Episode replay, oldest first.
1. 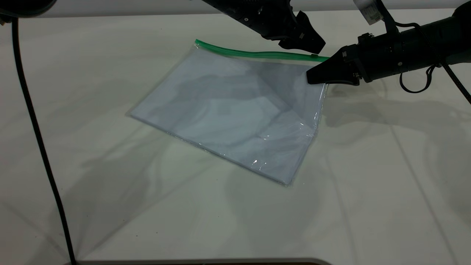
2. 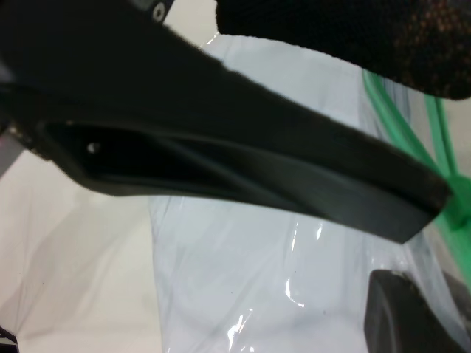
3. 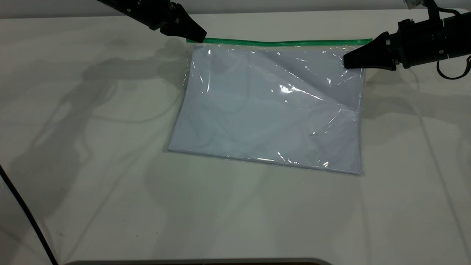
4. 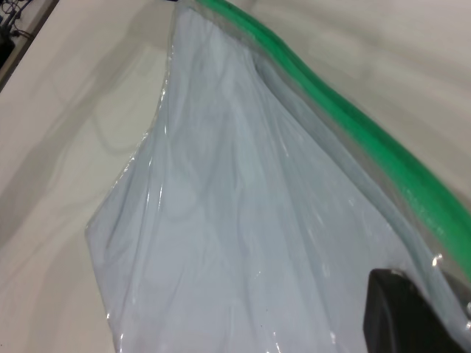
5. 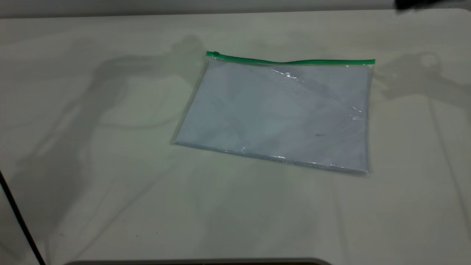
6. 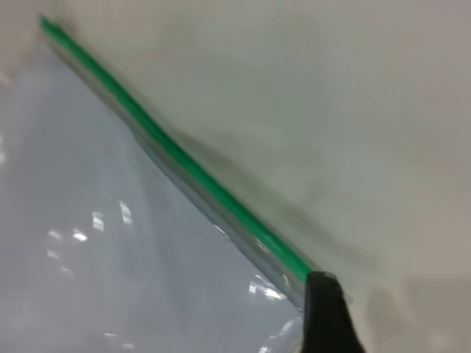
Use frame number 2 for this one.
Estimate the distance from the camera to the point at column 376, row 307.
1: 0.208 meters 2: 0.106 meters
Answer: 2: 0.106 meters
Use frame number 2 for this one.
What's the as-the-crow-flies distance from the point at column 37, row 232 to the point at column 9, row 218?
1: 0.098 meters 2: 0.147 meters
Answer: 1: 0.098 meters
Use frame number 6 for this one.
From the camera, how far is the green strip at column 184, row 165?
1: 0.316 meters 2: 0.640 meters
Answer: 1: 0.316 meters
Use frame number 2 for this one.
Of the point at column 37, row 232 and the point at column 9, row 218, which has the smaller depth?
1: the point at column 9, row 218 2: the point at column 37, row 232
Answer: 2: the point at column 37, row 232
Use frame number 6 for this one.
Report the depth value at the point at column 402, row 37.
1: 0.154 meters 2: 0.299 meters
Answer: 2: 0.299 meters
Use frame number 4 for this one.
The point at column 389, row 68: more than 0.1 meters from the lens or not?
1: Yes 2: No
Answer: 1: Yes
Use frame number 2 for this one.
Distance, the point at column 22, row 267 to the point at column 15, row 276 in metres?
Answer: 0.016 meters
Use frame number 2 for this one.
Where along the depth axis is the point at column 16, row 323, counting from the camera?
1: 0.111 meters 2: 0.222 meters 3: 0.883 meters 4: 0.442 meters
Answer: 4: 0.442 meters
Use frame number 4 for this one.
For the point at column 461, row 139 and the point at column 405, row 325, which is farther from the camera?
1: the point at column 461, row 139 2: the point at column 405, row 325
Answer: 1: the point at column 461, row 139
